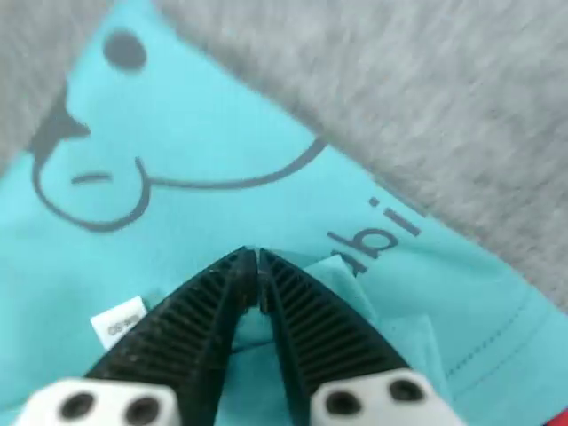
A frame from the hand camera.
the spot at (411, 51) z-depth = 12.4 centimetres.
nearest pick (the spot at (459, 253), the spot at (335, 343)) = The spot at (335, 343).
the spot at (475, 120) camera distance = 13.0 centimetres.
